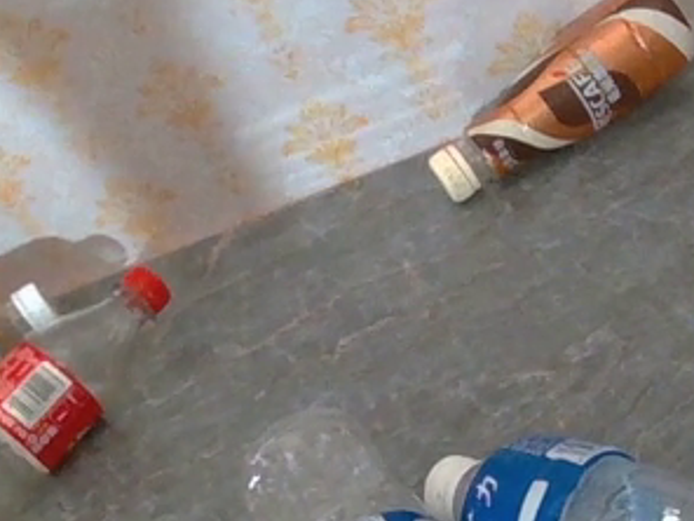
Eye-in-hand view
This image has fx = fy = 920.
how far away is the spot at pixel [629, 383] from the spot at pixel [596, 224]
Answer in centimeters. 11.6 cm
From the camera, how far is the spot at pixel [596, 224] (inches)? 19.5 in
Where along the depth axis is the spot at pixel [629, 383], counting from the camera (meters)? 0.409 m
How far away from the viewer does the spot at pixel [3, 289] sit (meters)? 0.680 m
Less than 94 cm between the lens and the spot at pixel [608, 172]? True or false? True
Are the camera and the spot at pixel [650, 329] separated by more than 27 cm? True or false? True
